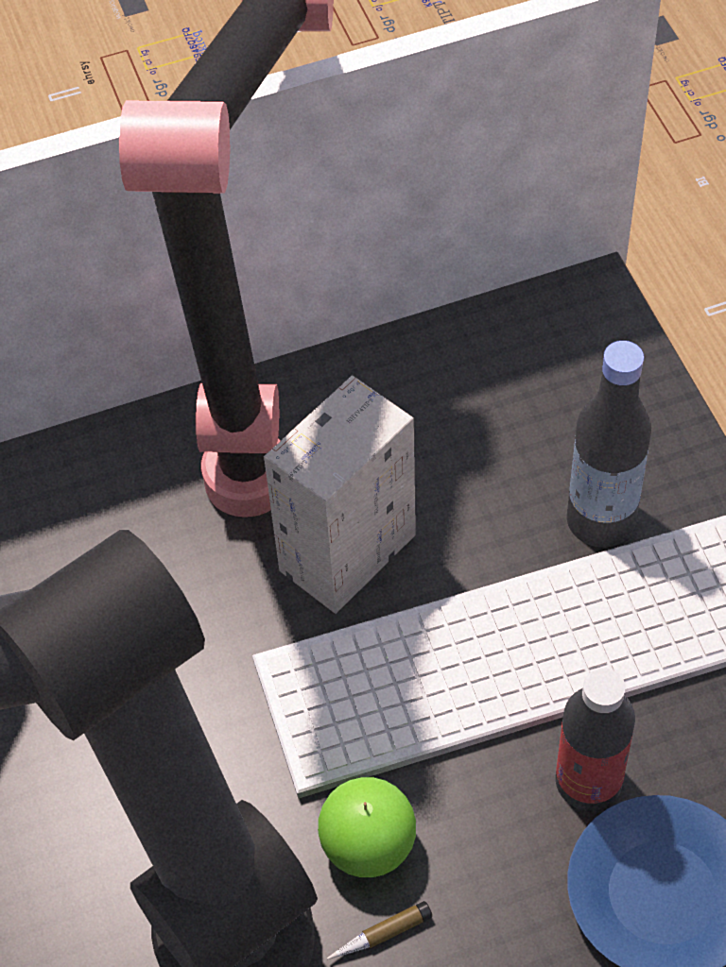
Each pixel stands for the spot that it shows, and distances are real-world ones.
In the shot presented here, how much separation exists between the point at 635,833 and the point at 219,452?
0.468 meters

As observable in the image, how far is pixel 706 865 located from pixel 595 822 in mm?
91

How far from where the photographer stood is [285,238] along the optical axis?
160.2 cm

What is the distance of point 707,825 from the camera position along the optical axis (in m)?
1.447

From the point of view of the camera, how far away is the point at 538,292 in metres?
1.762

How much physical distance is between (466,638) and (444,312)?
35.8cm

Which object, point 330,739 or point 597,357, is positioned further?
point 597,357

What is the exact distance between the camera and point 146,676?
114.7 cm

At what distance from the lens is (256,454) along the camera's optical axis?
5.203 ft

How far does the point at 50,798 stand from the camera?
1493 mm

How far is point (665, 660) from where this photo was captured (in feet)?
5.000

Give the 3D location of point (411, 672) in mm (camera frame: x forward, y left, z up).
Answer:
(1525, -40, -155)

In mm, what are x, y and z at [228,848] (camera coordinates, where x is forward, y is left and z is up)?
(1273, 92, -249)

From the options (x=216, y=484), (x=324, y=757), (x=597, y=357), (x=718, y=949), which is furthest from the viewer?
(x=597, y=357)

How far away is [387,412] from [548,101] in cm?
31.9

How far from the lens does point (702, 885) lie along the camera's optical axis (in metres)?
1.431

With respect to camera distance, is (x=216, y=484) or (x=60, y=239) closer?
(x=60, y=239)
